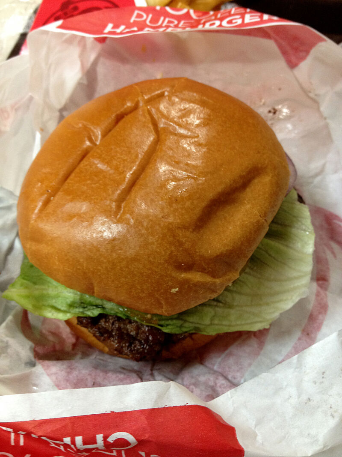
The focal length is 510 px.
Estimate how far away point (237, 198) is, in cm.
18.3
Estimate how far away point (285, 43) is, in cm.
23.4
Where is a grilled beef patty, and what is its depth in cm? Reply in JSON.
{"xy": [130, 336], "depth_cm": 20.9}
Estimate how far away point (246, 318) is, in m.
0.215
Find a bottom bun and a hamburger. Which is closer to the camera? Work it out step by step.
Bottom bun: at (158, 354), depth ≈ 21.8 cm
Hamburger: at (161, 222), depth ≈ 17.5 cm
Compare the depths: 17.5 < 21.8
Closer to the camera: hamburger
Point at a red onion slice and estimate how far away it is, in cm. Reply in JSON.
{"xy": [291, 173], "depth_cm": 23.9}
